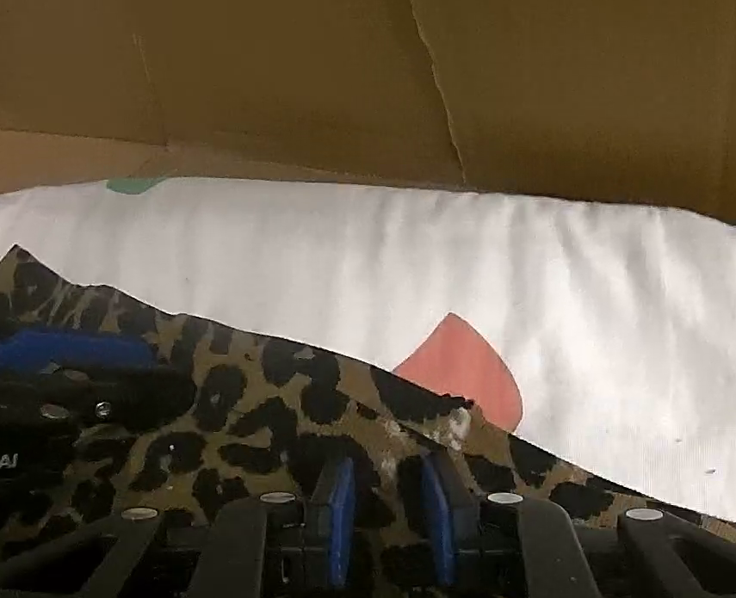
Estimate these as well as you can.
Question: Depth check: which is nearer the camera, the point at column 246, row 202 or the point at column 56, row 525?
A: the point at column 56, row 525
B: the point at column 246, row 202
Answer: A

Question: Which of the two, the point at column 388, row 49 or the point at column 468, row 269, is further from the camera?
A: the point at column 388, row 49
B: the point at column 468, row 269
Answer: A

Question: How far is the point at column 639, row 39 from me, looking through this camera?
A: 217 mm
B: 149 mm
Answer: A

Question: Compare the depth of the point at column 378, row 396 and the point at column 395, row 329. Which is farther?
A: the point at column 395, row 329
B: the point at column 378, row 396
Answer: A

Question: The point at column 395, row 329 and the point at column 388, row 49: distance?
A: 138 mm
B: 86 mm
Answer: A

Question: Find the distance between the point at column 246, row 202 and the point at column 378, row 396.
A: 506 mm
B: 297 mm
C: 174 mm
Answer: C

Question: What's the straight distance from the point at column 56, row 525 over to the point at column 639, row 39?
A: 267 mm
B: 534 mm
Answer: A

